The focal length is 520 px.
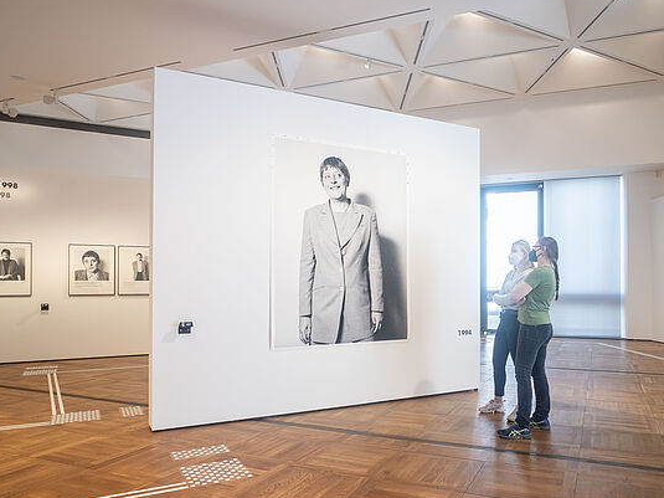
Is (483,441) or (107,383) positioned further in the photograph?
(107,383)

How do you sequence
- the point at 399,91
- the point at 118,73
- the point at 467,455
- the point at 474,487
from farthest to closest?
the point at 399,91 → the point at 118,73 → the point at 467,455 → the point at 474,487

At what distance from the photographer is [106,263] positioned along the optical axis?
10.4 metres

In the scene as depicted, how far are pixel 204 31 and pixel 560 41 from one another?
5777 mm

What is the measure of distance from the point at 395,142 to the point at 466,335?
8.06ft

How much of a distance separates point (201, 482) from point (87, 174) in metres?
8.36

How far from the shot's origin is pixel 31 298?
981 cm

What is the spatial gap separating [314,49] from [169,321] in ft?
20.3

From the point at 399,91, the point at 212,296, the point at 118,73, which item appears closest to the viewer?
the point at 212,296

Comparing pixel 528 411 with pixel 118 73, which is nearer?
pixel 528 411

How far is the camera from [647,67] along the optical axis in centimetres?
879

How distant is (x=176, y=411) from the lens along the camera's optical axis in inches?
191

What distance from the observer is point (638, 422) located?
4.56 metres

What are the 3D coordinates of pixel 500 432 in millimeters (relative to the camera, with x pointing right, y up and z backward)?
(1445, -1570, -4270)

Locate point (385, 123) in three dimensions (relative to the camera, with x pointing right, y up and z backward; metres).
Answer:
(0.62, 1.41, -5.96)

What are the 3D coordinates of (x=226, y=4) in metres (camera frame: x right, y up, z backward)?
(-0.92, 2.17, -4.88)

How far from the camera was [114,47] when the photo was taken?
593 cm

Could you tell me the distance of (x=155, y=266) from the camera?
15.8ft

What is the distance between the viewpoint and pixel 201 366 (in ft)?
16.3

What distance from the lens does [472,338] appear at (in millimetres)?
6230

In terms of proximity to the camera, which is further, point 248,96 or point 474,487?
point 248,96

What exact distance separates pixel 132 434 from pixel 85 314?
19.8 ft

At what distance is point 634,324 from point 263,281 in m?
9.31
